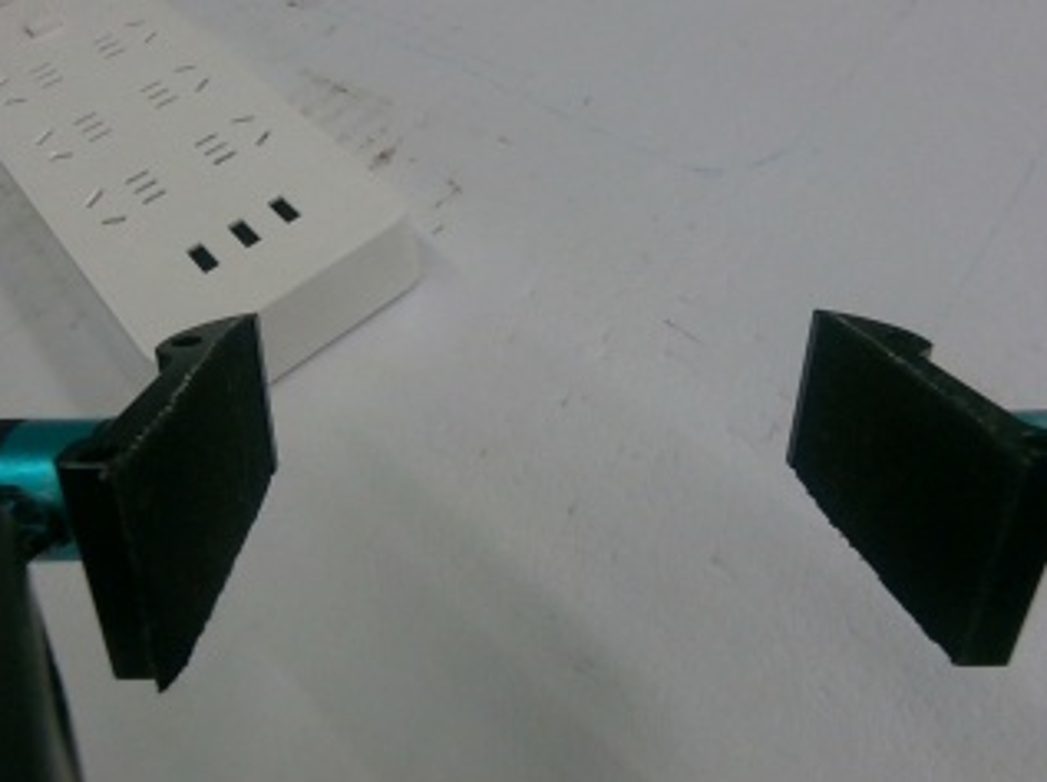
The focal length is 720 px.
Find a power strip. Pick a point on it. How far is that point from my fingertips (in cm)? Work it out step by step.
Where the fingertips would meet: pixel (531, 437), depth ≈ 11.2 cm
Power strip: pixel (216, 216), depth ≈ 21.5 cm
Ahead = object depth − fingertip depth = 21.5 − 11.2 = 10.3 cm
Right of the fingertips ≈ -8.6 cm
Down from the fingertips ≈ -6.0 cm
Distance = √(ahead² + right² + down²) = √(10.3² + (-8.6)² + (-6.0)²) = 14.7 cm
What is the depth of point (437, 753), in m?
0.159
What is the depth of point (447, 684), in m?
0.167
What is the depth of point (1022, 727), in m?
0.155
